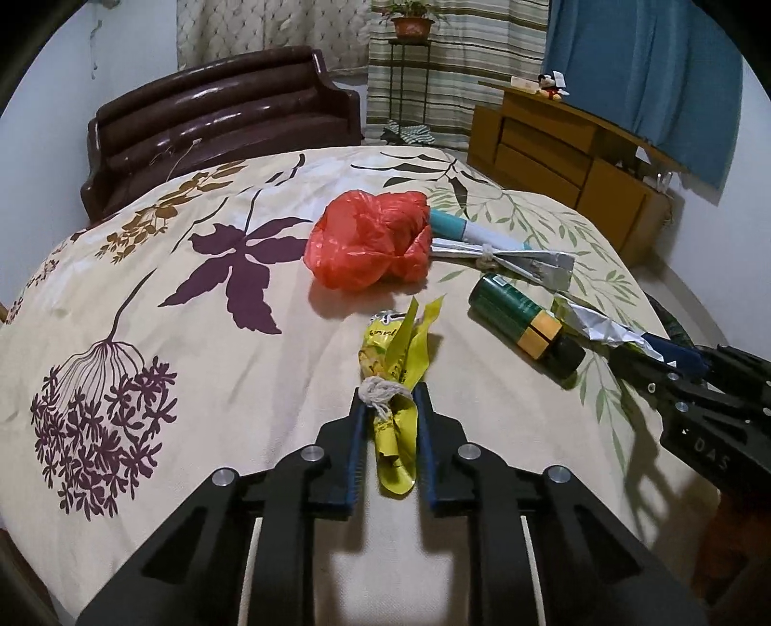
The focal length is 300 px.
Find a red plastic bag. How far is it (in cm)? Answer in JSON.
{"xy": [365, 238], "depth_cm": 14.5}
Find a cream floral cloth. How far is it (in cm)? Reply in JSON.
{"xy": [175, 344], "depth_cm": 13.8}
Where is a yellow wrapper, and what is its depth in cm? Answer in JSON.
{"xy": [394, 348], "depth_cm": 12.1}
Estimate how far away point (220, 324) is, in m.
0.149
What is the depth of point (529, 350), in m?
0.140
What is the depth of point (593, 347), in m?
0.150
